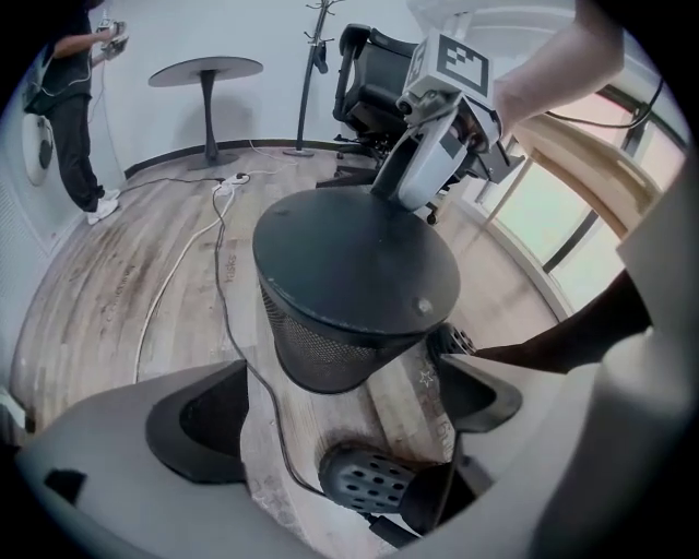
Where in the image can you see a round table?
(205,71)

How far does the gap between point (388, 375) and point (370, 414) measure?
0.291 feet

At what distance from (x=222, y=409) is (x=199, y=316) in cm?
35.9

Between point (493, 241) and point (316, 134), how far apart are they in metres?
2.030

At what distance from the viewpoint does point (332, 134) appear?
4.895 ft

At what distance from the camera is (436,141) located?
0.303 ft

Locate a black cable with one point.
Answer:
[217, 278]

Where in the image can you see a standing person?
(71, 110)

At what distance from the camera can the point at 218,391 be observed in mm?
62

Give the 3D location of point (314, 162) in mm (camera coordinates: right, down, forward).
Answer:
(-270, -993, 1182)

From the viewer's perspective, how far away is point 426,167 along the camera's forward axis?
104 mm

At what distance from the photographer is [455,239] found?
81.4 cm

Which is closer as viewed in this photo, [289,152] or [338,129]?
[289,152]

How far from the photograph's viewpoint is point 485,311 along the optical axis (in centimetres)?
50.5

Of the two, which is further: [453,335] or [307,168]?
[307,168]

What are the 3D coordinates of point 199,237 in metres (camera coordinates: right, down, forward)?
(-0.500, -0.147, 0.437)

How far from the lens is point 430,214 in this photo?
2.675 ft

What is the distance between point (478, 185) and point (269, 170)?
187.7 centimetres

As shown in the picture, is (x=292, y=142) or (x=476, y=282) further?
(x=292, y=142)

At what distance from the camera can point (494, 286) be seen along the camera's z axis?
62.8 cm
